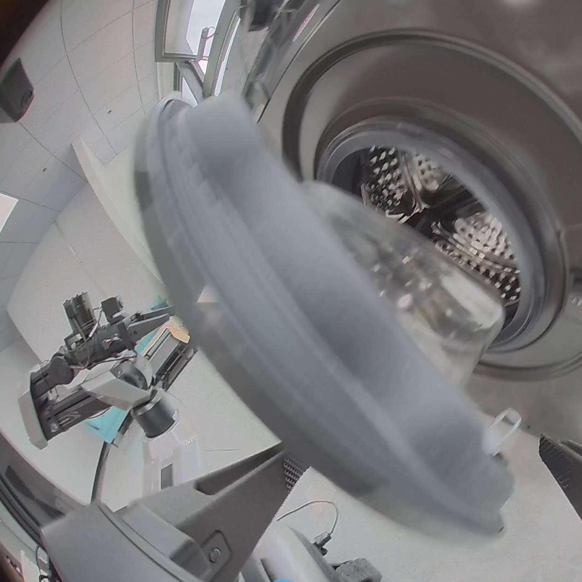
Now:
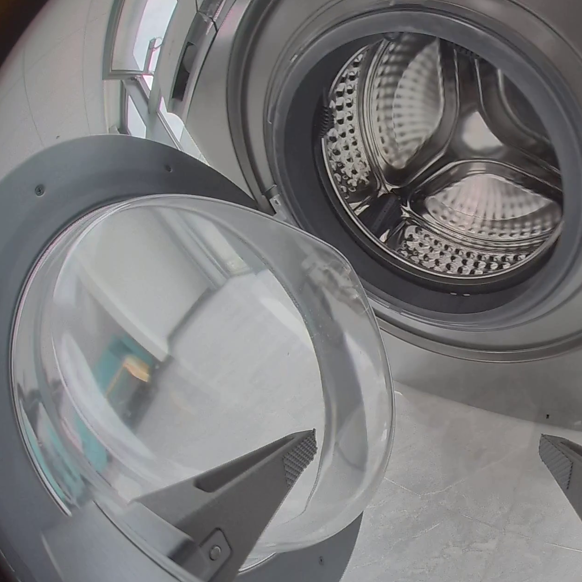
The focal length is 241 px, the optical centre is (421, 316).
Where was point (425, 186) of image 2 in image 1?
[452, 210]
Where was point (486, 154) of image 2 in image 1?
hidden
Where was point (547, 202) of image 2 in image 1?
hidden
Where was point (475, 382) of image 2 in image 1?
[469, 387]
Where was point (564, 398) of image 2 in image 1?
[536, 414]
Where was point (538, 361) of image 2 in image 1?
[513, 381]
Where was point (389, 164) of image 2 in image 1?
[424, 184]
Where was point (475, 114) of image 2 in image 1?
hidden
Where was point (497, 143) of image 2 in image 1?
hidden
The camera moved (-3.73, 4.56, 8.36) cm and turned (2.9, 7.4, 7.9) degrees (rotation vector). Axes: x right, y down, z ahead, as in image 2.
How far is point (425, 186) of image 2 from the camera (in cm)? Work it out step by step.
In image 1: (452, 210)
Lens distortion: too large to triangulate
Estimated depth ≈ 48.1 cm
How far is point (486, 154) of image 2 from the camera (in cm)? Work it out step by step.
In image 1: hidden, so can't triangulate
Estimated depth ≈ 36.7 cm
